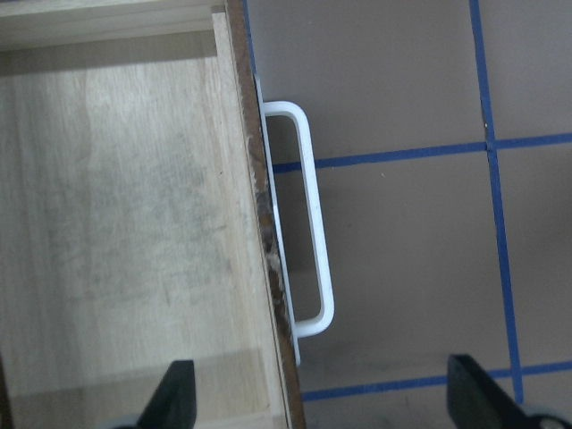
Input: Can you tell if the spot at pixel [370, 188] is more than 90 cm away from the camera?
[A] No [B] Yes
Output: [A] No
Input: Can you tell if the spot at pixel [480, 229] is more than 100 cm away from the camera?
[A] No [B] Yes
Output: [A] No
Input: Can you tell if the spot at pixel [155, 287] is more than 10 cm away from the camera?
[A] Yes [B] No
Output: [A] Yes
